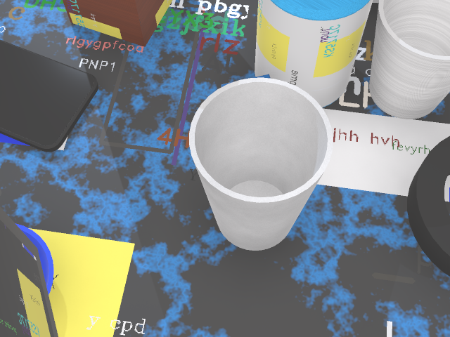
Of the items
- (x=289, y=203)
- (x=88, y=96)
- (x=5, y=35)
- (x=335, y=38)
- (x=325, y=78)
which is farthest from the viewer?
(x=5, y=35)

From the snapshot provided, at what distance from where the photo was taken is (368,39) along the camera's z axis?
48.2 centimetres

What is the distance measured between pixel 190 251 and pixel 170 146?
0.084m

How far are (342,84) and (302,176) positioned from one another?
0.101 metres

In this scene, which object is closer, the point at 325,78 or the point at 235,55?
the point at 325,78

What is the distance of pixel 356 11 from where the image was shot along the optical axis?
360 millimetres

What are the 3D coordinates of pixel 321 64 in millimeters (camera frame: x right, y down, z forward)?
(65, -69, 397)

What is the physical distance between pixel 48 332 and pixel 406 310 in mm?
233

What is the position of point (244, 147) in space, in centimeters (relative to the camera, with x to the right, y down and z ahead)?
(1.3, -1.4, 38.7)

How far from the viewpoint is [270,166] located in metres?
0.403

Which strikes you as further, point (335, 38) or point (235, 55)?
point (235, 55)

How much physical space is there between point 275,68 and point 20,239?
0.223 m

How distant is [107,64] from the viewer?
1.557 ft

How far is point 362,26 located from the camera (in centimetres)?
38.5

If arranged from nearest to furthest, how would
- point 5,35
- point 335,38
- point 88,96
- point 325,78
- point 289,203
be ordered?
point 289,203
point 335,38
point 325,78
point 88,96
point 5,35

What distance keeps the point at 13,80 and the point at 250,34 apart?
0.192 m

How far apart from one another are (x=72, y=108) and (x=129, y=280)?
0.140 m

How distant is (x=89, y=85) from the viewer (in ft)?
1.496

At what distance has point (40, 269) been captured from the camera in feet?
0.922

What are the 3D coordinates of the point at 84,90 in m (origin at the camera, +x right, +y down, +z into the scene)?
(-0.108, -0.059, 0.454)

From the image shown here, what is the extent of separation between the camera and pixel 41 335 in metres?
0.239

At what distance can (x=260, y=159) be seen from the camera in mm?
399
